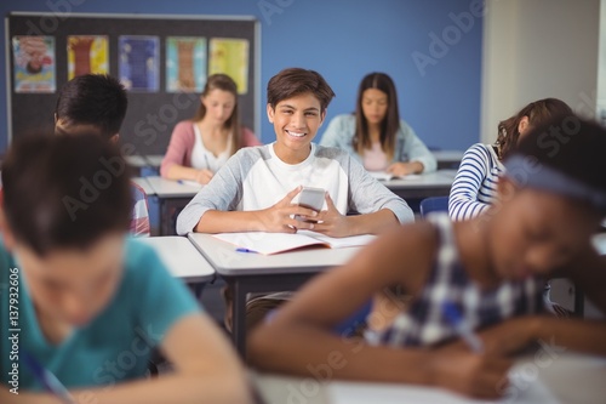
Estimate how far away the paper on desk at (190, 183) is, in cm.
450.8
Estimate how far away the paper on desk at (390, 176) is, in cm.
464.5
